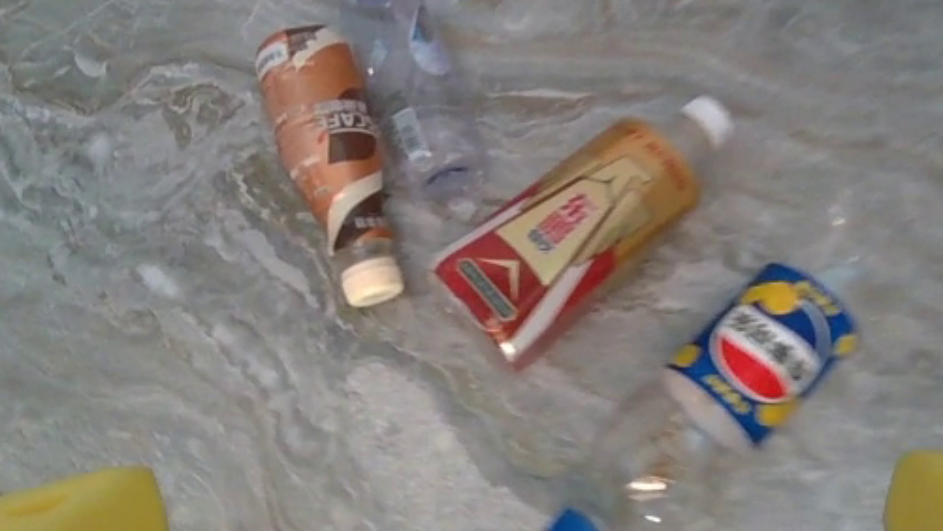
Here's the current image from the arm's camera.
In this photo, would you say the orange-label bottle located at column 330, row 160 is down or up from the blue-label bottle located at column 723, row 388? Answer in JSON.
Answer: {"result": "up"}
Moving the blue-label bottle located at column 723, row 388 toward the orange-label bottle located at column 330, row 160: is that a move to the left or to the right in this view? Answer in JSON.
Answer: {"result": "left"}
As the image shows it, is the red-label bottle located at column 573, row 238 left or right of the blue-label bottle located at column 723, row 388? Answer in JSON.
Answer: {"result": "left"}
Which way does the blue-label bottle located at column 723, row 388 have to go in the picture to reach the red-label bottle located at column 573, row 238? Up or down? Answer in JSON.
Answer: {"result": "up"}
